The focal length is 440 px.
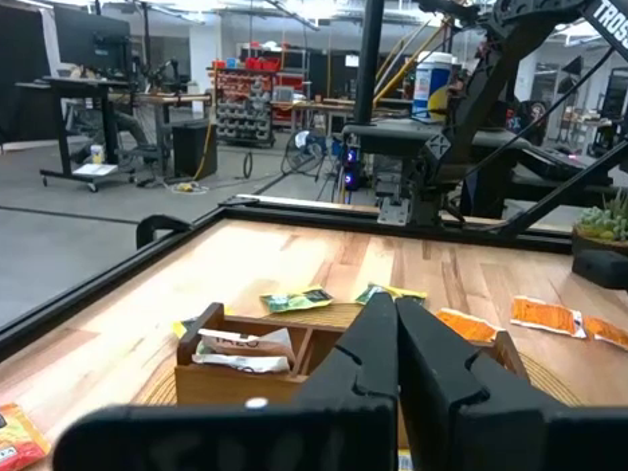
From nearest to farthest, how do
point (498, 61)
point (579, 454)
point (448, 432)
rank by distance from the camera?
point (579, 454), point (448, 432), point (498, 61)

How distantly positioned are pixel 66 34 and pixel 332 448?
14.301ft

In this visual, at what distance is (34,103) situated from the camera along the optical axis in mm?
4400

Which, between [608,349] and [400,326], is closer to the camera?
[400,326]

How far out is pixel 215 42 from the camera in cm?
443.3

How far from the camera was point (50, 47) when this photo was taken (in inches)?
170.82

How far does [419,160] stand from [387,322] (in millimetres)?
702

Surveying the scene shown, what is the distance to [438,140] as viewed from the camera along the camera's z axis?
0.696 meters

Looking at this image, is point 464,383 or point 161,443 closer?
point 161,443

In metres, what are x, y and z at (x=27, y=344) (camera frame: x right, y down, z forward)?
(-0.277, 0.106, 0.449)

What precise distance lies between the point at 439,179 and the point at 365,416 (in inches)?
28.71

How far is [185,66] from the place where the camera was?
180.48 inches

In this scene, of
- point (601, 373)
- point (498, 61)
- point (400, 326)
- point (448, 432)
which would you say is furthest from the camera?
point (498, 61)

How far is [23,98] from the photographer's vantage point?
14.155 feet

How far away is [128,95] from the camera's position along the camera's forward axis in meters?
3.965

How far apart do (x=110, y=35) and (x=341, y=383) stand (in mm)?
4396

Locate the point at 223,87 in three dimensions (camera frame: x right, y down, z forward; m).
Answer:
(-0.858, -1.420, 4.293)

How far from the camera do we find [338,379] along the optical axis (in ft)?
0.211

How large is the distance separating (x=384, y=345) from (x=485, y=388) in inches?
0.78

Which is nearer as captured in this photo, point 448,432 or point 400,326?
point 448,432

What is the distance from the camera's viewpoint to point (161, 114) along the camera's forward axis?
158.25 inches

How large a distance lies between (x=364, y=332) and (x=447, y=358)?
17 millimetres

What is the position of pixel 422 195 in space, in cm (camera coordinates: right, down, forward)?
(20.2, -7.5, 79.5)
